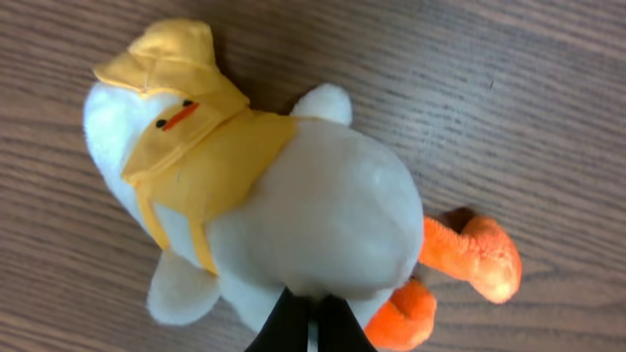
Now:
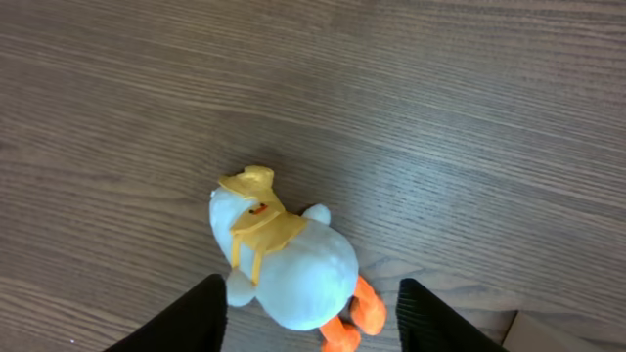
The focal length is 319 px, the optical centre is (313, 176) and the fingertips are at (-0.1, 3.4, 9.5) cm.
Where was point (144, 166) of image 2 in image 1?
[26, 61]
